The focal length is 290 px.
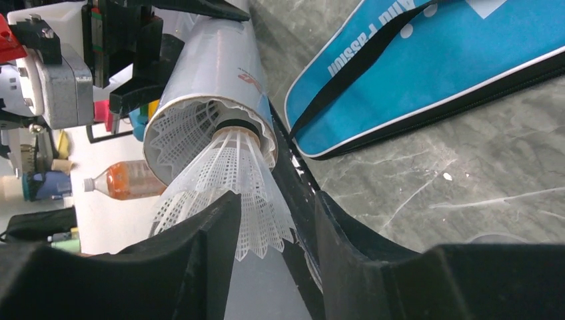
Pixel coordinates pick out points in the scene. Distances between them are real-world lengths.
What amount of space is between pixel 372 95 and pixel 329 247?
22.8cm

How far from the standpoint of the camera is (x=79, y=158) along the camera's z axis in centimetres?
249.2

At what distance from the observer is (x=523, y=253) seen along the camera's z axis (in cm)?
3.2

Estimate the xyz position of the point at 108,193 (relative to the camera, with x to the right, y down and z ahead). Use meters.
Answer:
(-0.423, 0.081, 0.679)

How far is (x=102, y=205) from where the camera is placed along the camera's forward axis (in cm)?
214.8

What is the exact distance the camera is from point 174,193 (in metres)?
0.15

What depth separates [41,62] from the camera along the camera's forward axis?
0.523 feet

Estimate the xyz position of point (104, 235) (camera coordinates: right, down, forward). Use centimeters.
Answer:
(-134.3, 56.3, 209.8)

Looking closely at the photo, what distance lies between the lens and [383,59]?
10.70 inches

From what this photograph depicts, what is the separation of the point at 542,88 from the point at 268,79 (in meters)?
0.32

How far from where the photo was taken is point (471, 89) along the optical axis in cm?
21.5

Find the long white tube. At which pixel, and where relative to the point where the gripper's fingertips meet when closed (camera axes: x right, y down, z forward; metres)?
[214, 74], offset (-0.034, -0.065, 0.009)

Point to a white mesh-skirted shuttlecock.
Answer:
(234, 173)

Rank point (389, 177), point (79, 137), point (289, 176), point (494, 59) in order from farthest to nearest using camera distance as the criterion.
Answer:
point (79, 137) > point (289, 176) > point (389, 177) > point (494, 59)

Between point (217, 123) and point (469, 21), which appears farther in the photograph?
point (469, 21)

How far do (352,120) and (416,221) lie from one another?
0.380 ft

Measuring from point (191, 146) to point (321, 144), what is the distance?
0.18 m

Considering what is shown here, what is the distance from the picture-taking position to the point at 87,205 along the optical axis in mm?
2289

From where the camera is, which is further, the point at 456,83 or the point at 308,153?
the point at 308,153
